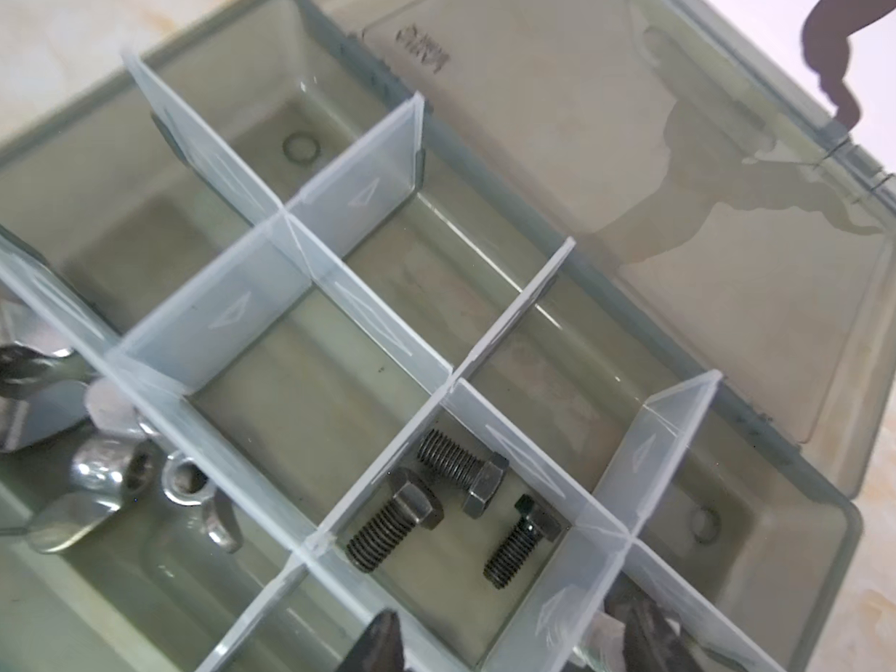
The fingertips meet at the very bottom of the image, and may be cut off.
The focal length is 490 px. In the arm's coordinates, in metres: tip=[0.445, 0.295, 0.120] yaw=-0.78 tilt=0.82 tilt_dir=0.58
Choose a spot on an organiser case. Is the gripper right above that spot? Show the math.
Organiser case: pixel (764, 542)
Where the gripper would land: (451, 581)
Error right in the picture ≈ 0.136 m
Error up in the picture ≈ 0.012 m
Picture right, in the arm's axes = (cos(yaw), sin(yaw)) = (cos(-0.78), sin(-0.78)) = (0.711, -0.703)
Picture up, in the arm's axes = (-sin(yaw), cos(yaw)) = (0.703, 0.711)
Move = error right × picture right + error up × picture up = 0.136 × (0.711, -0.703) + 0.012 × (0.703, 0.711) = (0.105, -0.087) m
Goal = tip + move = (0.445, 0.295) + (0.105, -0.087) = (0.550, 0.208) m
Distance to move = √(0.105² + (-0.087)²) = 0.136 m
Lined up (within 0.02 m)? 0.136 ≥ 0.02, so no
